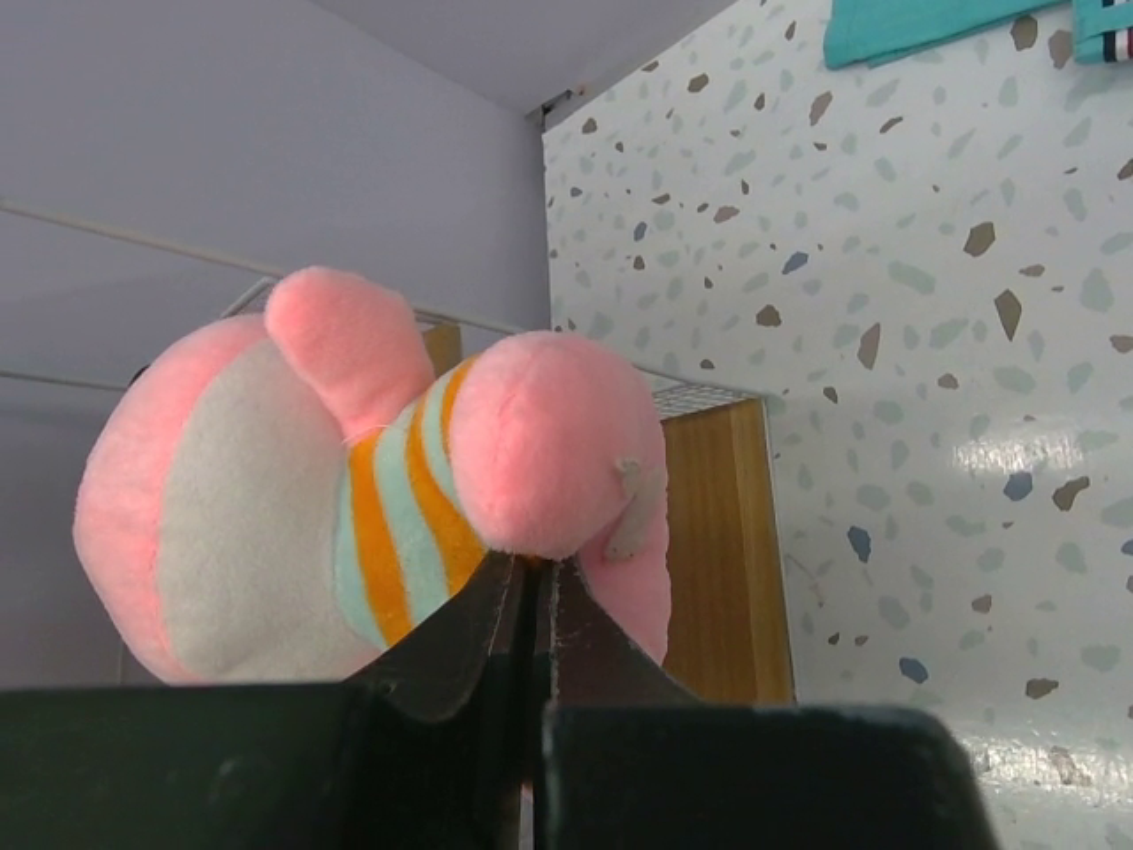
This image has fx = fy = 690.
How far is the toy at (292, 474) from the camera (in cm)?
15.8
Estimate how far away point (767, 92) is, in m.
0.480
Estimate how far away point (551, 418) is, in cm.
12.2
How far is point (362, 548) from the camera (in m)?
0.152
